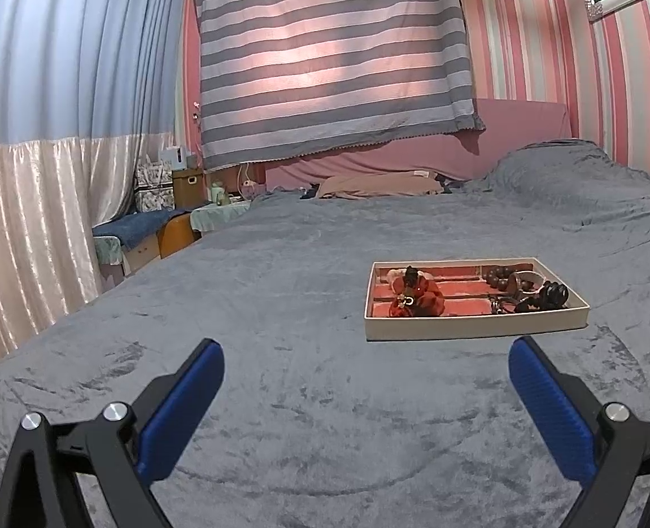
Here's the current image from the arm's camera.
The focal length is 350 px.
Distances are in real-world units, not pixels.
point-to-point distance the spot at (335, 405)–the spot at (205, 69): 7.6 feet
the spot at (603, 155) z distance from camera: 4.4 feet
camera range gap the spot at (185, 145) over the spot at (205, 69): 1.2 feet
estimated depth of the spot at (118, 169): 6.0 feet
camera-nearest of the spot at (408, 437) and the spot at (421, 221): The spot at (408, 437)
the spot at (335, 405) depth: 1.1 feet
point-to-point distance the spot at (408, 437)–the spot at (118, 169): 7.2 feet
